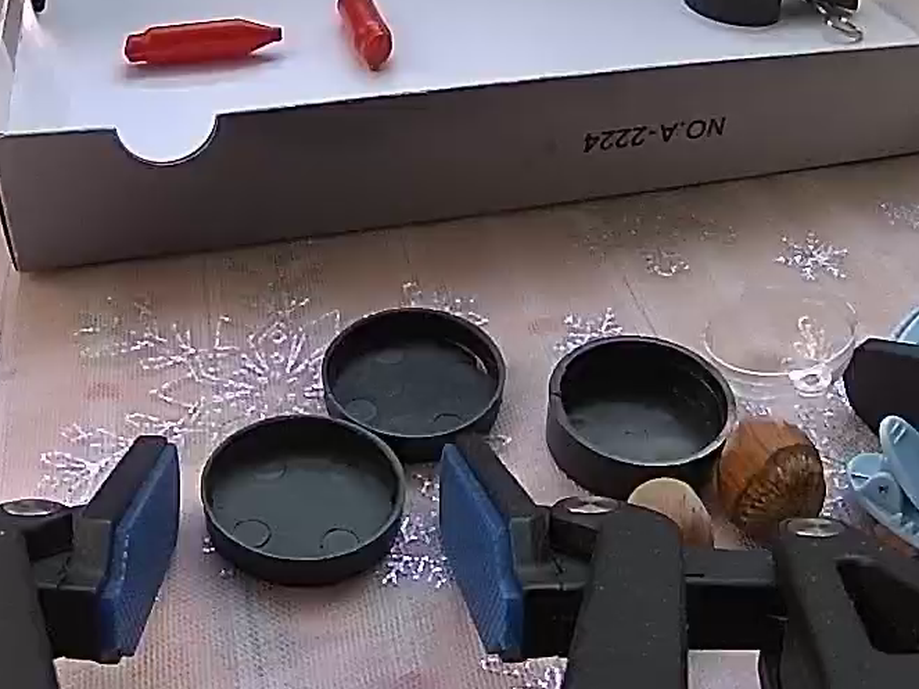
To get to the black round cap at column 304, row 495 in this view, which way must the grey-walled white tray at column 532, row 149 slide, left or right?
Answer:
left
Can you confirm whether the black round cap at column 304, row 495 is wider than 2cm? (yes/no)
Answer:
Yes
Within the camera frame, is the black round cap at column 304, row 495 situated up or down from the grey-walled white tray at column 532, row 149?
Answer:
down
